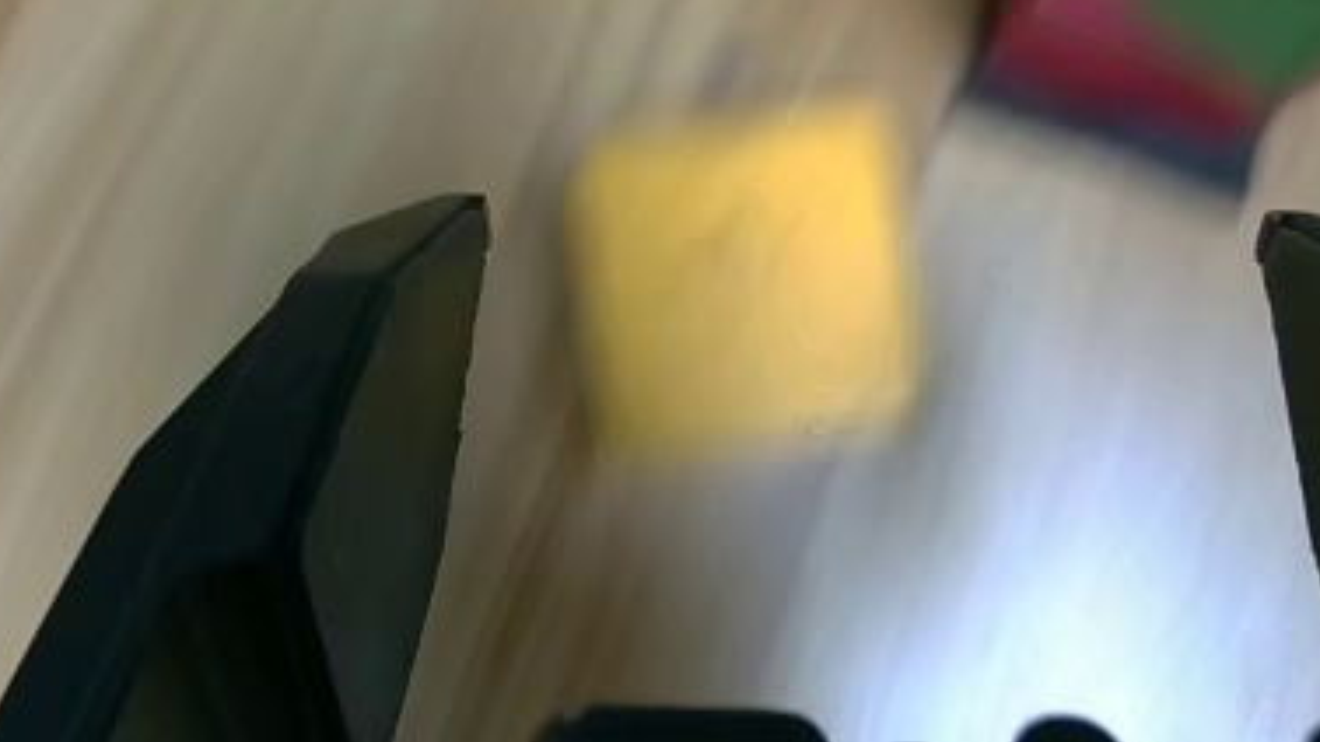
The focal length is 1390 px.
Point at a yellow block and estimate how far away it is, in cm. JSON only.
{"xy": [737, 243], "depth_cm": 16.7}
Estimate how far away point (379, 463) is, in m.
0.092
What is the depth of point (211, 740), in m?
0.076
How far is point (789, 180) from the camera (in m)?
0.170
